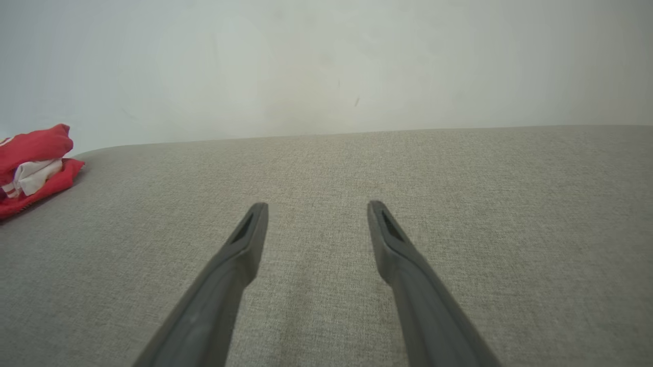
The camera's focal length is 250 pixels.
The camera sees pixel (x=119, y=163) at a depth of 36.6 centimetres.
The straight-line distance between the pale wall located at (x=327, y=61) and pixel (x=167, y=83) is 35.3 centimetres.
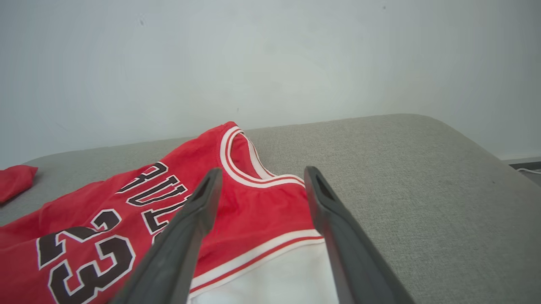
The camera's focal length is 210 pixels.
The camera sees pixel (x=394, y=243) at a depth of 19.3 centimetres.
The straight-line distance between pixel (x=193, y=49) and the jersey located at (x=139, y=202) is 42.4 centimetres.
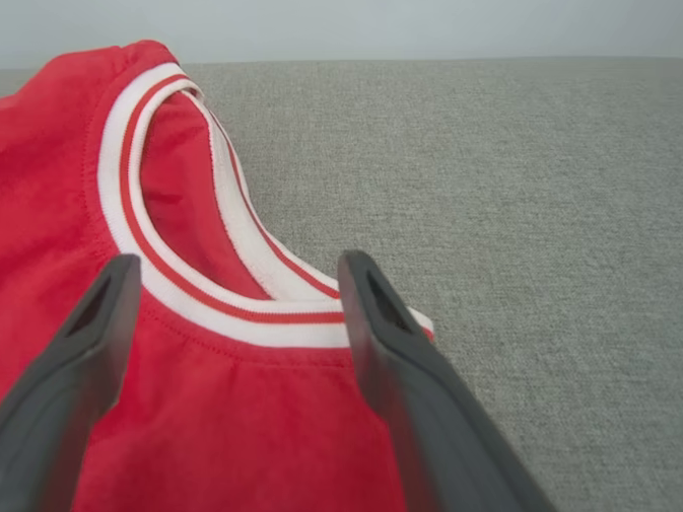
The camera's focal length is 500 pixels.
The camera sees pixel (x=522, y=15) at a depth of 43.4 centimetres.
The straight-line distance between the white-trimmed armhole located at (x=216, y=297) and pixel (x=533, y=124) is 19.8 centimetres.
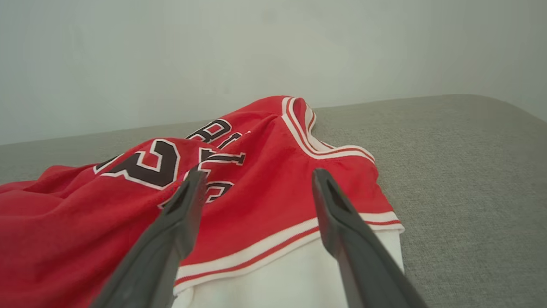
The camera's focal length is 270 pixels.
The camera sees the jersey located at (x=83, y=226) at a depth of 16.4 centimetres.
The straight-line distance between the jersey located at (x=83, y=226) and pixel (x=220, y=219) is 8.8 centimetres.
